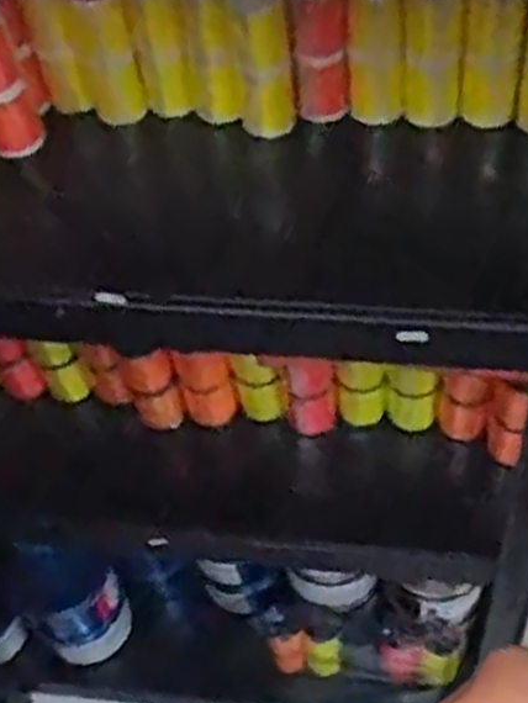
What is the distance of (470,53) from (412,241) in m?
0.163

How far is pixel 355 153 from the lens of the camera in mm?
809

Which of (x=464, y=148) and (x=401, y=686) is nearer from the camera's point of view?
(x=464, y=148)

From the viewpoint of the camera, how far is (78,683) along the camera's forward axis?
1.400 m

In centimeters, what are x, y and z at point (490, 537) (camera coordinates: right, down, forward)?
(24.3, 19.9, 102.9)

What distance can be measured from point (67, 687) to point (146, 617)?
0.508 feet

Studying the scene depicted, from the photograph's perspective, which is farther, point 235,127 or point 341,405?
point 341,405

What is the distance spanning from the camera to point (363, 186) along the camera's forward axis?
821mm

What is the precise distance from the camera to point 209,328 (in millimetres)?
699

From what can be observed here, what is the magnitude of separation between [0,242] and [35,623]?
0.751 meters

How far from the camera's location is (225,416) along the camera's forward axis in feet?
3.361

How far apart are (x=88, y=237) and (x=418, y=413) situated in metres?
0.371

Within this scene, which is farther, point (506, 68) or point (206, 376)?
point (206, 376)

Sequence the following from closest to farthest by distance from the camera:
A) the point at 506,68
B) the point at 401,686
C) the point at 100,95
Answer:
the point at 506,68 → the point at 100,95 → the point at 401,686

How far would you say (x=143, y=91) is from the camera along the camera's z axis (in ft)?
2.614

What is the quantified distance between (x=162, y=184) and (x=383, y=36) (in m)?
0.215

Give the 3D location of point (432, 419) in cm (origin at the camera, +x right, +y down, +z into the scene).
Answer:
(17.0, 6.9, 97.7)

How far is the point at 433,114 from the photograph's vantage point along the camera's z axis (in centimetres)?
77.3

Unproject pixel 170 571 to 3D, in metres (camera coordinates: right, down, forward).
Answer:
(-0.134, 0.316, 1.385)

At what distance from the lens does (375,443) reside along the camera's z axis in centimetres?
102.1

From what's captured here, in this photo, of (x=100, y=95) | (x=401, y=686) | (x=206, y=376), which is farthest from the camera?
(x=401, y=686)

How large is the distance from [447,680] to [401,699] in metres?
0.097

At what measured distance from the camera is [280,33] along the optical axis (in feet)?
2.435
